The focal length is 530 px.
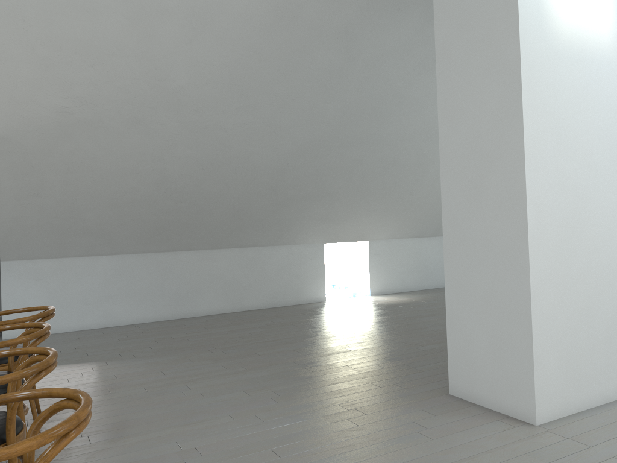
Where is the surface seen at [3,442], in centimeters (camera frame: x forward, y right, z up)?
(195, -112, -83)

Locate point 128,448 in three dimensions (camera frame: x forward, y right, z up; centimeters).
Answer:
(297, -100, -130)

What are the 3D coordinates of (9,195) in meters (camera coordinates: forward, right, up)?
(5.45, -3.05, 0.20)

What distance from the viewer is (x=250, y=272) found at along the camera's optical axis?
7.73m

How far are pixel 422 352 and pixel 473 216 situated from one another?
1.88 m

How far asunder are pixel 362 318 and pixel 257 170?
2270 mm

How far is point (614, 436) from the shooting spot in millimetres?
2894

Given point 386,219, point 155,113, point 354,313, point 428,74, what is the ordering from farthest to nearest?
1. point 386,219
2. point 354,313
3. point 428,74
4. point 155,113

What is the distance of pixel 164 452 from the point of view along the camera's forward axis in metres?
2.90

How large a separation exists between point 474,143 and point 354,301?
507 centimetres

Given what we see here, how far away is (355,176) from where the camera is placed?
7165mm

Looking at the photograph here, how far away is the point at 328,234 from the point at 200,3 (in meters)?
4.43

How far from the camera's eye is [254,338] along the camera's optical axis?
5.77 m

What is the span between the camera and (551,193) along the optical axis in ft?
10.5

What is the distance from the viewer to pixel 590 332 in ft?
11.0

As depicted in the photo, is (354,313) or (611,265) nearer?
(611,265)

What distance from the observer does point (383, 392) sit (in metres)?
3.78

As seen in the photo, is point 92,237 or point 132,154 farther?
point 92,237

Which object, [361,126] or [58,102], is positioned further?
[361,126]

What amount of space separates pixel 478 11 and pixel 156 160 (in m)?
3.64

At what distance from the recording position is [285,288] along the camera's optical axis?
8.00m

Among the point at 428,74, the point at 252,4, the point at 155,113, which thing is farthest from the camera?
the point at 428,74

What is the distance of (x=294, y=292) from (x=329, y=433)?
16.4 feet
